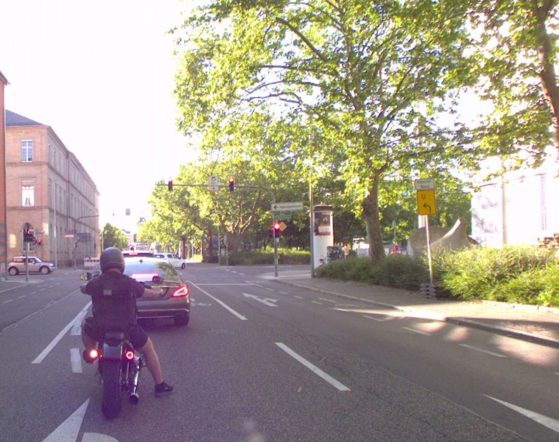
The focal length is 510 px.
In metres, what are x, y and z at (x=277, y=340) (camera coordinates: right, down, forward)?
(-0.11, 2.04, 9.13)

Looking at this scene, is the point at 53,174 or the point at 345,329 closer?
the point at 345,329

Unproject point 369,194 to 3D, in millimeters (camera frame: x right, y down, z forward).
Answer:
(3252, -1032, 22785)

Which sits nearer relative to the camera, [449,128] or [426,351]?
[426,351]

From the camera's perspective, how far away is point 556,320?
465 inches

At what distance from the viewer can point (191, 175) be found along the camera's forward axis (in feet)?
173

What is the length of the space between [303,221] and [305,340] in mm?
45168

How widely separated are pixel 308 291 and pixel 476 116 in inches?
325

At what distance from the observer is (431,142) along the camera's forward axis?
25124 mm

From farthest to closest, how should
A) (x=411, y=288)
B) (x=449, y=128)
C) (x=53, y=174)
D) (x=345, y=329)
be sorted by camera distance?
(x=53, y=174) > (x=449, y=128) > (x=411, y=288) > (x=345, y=329)

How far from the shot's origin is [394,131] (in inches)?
776

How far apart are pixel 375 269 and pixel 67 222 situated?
147ft

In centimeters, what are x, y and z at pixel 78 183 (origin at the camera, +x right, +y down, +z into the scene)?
(-2718, -525, 6542)

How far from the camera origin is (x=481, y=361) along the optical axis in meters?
8.02

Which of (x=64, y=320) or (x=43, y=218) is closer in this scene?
(x=64, y=320)

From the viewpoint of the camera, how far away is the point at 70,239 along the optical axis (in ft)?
185

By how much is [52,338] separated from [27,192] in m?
41.3

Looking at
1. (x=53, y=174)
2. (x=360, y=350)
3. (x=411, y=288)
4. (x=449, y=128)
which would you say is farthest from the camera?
(x=53, y=174)

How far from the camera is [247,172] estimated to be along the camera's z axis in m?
53.7

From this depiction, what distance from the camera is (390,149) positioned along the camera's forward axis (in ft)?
79.3

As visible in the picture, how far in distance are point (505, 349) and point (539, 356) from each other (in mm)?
487

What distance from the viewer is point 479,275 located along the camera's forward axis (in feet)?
50.0

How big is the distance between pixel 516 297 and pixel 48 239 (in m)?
40.4
